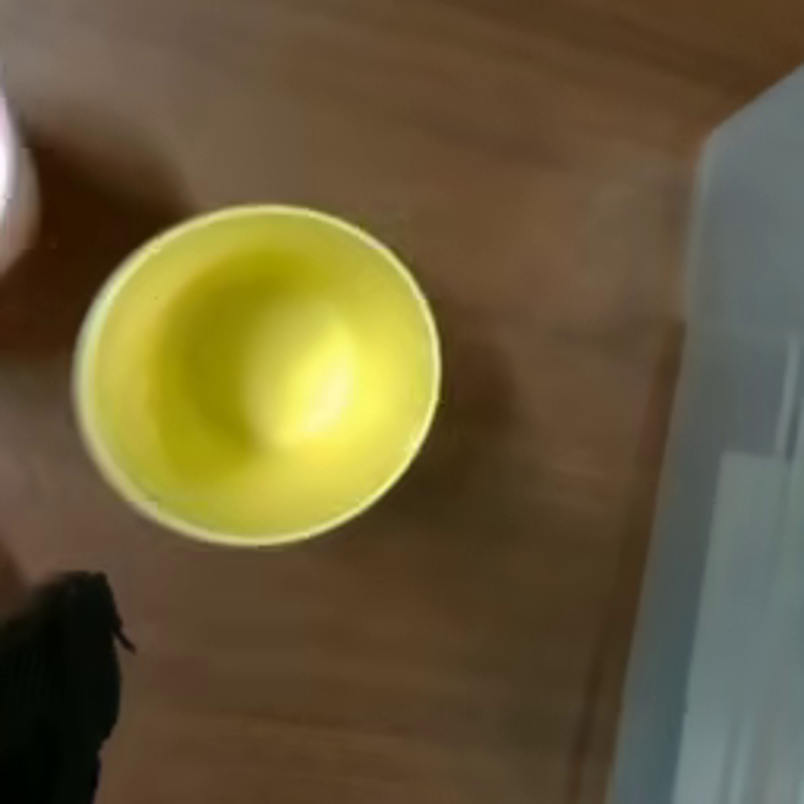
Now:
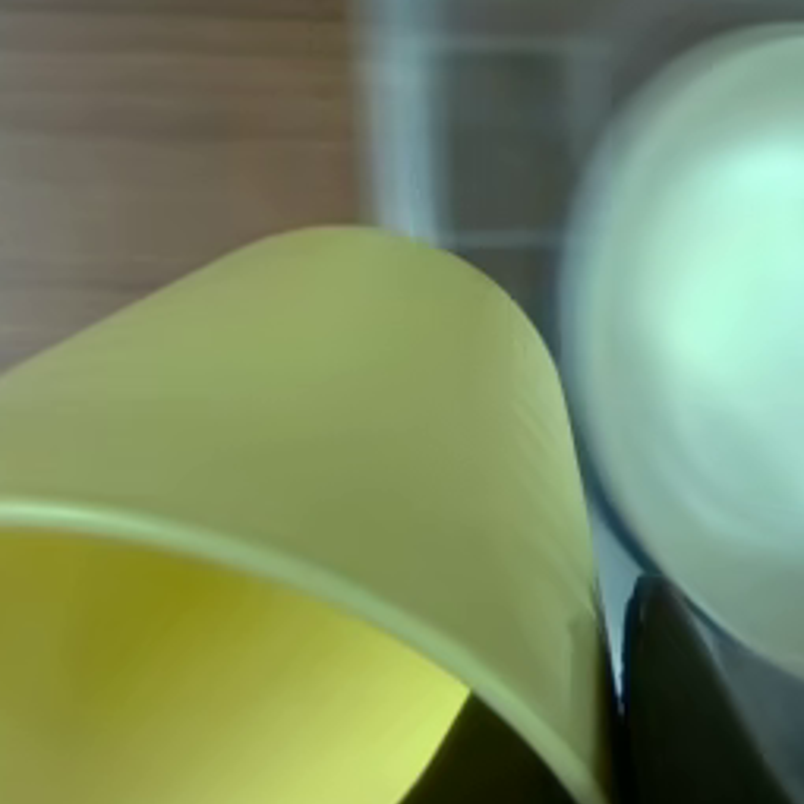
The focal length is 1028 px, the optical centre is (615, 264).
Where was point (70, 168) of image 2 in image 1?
[370, 153]
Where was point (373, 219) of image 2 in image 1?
[643, 274]
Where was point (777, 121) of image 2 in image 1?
out of view
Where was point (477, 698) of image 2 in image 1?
on the gripper
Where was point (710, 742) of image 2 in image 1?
on the gripper
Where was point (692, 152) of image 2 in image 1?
out of view
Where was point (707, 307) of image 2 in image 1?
out of view
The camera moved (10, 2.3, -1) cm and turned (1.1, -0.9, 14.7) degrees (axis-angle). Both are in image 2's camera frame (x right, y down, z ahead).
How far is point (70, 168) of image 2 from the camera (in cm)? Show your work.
Same point in image 1: (370, 153)
Lens distortion: small
Corrected for the turn = (370, 153) rotated by (-1.1, 0.9, -14.7) degrees = (370, 236)
Parallax in x = 370 - 70 = 300 px
Pixels from centre = 370 - 615 = -245 px
Depth = (focal length * move right - pixels from centre * move ahead) / parallax = (1028 * 10 - (-245) * (-1)) / 300 = (10280 - 245) / 300 = 10035 / 300 = 33.5 cm
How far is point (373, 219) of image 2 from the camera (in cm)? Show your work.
Same point in image 1: (643, 274)
Lens distortion: small
Corrected for the turn = (643, 274) rotated by (-1.1, 0.9, -14.7) degrees = (663, 284)
Parallax in x = 663 - 373 = 290 px
Pixels from centre = 663 - 615 = 48 px
Depth = (focal length * move right - pixels from centre * move ahead) / parallax = (1028 * 10 - 48 * (-1)) / 290 = (10280 - (-48)) / 290 = 10328 / 290 = 35.6 cm
